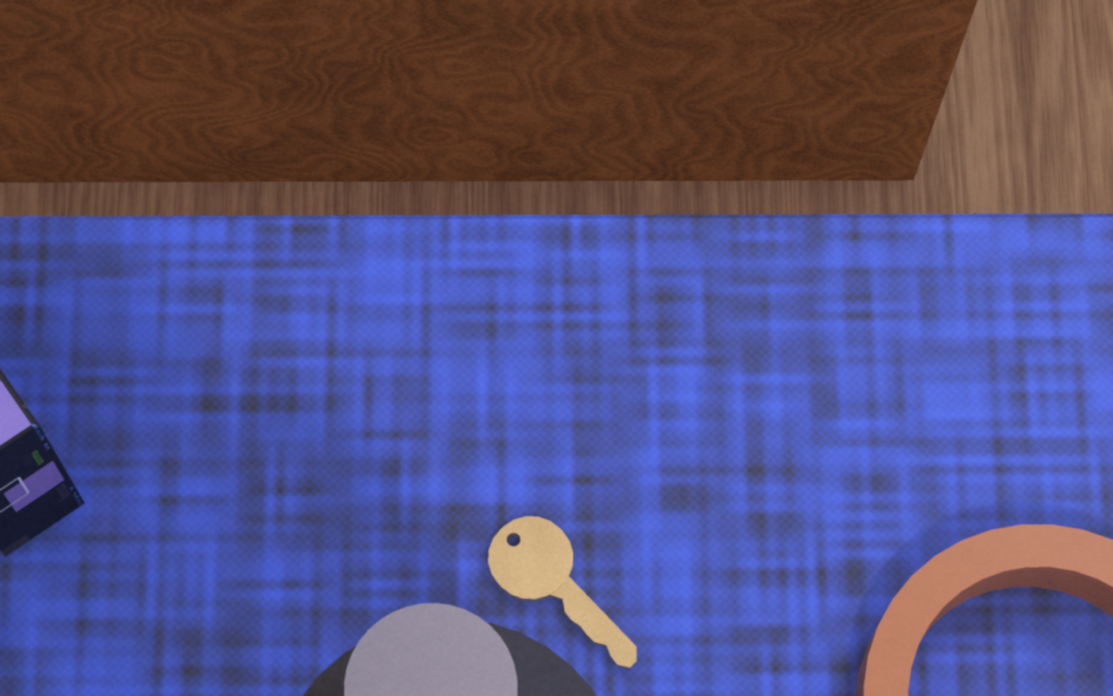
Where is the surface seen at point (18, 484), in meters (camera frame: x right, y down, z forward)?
(-0.145, 0.037, 0.755)

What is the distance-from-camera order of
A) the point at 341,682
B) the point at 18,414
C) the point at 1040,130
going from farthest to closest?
1. the point at 1040,130
2. the point at 18,414
3. the point at 341,682

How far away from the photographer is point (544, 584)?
2.606 ft

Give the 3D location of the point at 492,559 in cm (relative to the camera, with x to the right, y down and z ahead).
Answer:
(-1.8, 6.0, 79.6)

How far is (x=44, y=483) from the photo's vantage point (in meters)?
0.77

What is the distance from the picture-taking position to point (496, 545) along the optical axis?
79.8cm

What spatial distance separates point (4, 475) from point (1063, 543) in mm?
290

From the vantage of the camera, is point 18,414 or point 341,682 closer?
point 341,682

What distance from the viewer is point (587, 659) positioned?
791 millimetres

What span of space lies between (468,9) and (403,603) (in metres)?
0.78

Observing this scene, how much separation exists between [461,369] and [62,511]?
12.2cm

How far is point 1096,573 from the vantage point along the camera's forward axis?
2.545 ft

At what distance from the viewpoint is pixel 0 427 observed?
0.73 metres

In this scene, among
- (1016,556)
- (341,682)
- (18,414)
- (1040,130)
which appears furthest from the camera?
(1040,130)

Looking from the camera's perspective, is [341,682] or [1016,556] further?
[1016,556]

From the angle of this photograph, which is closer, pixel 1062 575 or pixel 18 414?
pixel 18 414

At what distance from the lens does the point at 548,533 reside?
31.45 inches

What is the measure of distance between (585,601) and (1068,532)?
136 millimetres

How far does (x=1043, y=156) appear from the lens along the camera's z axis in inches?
70.20

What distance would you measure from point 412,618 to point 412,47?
1.11m

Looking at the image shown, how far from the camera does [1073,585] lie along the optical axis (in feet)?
2.59

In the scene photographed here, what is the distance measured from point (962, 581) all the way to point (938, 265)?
104mm

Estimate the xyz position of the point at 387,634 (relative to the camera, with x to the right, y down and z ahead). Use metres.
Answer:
(-0.029, 0.050, 0.487)
